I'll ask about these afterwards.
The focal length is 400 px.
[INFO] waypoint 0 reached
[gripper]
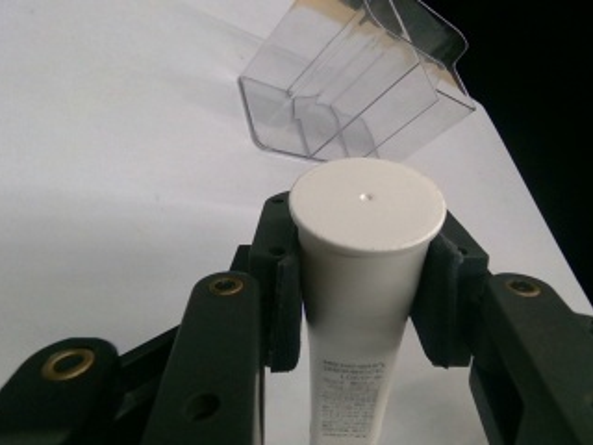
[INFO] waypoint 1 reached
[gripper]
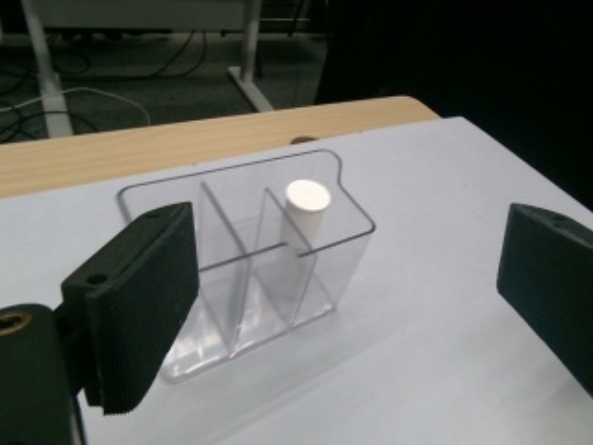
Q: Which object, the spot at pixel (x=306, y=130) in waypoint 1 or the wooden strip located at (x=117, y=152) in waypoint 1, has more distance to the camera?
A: The spot at pixel (x=306, y=130) in waypoint 1 sits farther back.
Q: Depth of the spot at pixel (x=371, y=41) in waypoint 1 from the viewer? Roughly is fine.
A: Close to 118 cm.
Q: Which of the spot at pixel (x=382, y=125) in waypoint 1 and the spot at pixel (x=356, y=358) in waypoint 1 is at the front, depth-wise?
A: The spot at pixel (x=356, y=358) in waypoint 1 is closer.
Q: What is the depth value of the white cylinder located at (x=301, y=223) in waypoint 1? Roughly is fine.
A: Close to 24 cm.
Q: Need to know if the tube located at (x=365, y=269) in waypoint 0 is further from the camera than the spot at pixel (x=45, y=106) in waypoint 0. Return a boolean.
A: false
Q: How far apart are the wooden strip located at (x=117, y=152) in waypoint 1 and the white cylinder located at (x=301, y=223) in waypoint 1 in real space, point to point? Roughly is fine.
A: I'd say 25 cm.
